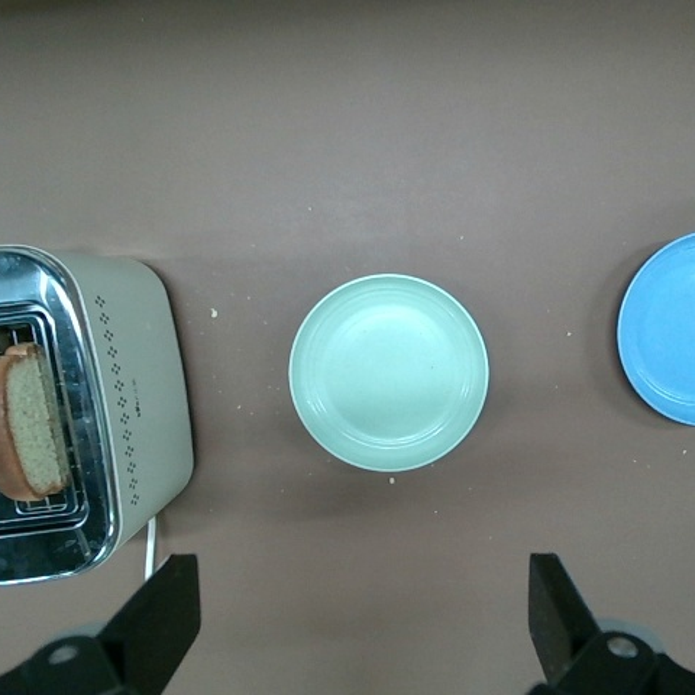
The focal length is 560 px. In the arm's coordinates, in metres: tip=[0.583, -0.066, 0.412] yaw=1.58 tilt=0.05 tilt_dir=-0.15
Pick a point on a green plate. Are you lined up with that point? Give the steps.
Green plate: at (388, 375)
Where the gripper would land: (394, 360)
Offset right in the picture ≈ -0.006 m
Offset up in the picture ≈ -0.016 m
Picture right, in the arm's axes = (cos(yaw), sin(yaw)) = (cos(1.58), sin(1.58)) = (-0.009, 1.000)
Picture up, in the arm's axes = (-sin(yaw), cos(yaw)) = (-1.000, -0.009)
Move = offset right × picture right + offset up × picture up = -0.006 × (-0.009, 1.000) + (-0.016) × (-1.000, -0.009) = (0.016, -0.006) m
Goal = tip + move = (0.583, -0.066) + (0.016, -0.006) = (0.599, -0.072) m
Length of the move = √(0.016² + (-0.006)²) = 0.017 m
Lined up (within 0.02 m)? 0.017 < 0.02, so yes
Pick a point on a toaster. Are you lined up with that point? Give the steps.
Toaster: at (96, 312)
Where the gripper would land: (394, 360)
Offset right in the picture ≈ -0.221 m
Offset up in the picture ≈ 0.063 m
Picture right, in the arm's axes = (cos(yaw), sin(yaw)) = (cos(1.58), sin(1.58)) = (-0.009, 1.000)
Picture up, in the arm's axes = (-sin(yaw), cos(yaw)) = (-1.000, -0.009)
Move = offset right × picture right + offset up × picture up = -0.221 × (-0.009, 1.000) + 0.063 × (-1.000, -0.009) = (-0.061, -0.222) m
Goal = tip + move = (0.583, -0.066) + (-0.061, -0.222) = (0.522, -0.288) m
Length of the move = √((-0.061)² + (-0.222)²) = 0.230 m
Lined up (within 0.02 m)? 0.230 ≥ 0.02, so no
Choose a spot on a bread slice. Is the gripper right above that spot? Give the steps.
Bread slice: at (18, 411)
Where the gripper would land: (394, 360)
Offset right in the picture ≈ -0.246 m
Offset up in the picture ≈ 0.000 m
Picture right, in the arm's axes = (cos(yaw), sin(yaw)) = (cos(1.58), sin(1.58)) = (-0.009, 1.000)
Picture up, in the arm's axes = (-sin(yaw), cos(yaw)) = (-1.000, -0.009)
Move = offset right × picture right + offset up × picture up = -0.246 × (-0.009, 1.000) + 0.000 × (-1.000, -0.009) = (0.002, -0.246) m
Goal = tip + move = (0.583, -0.066) + (0.002, -0.246) = (0.585, -0.312) m
Length of the move = √(0.002² + (-0.246)²) = 0.246 m
Lined up (within 0.02 m)? 0.246 ≥ 0.02, so no
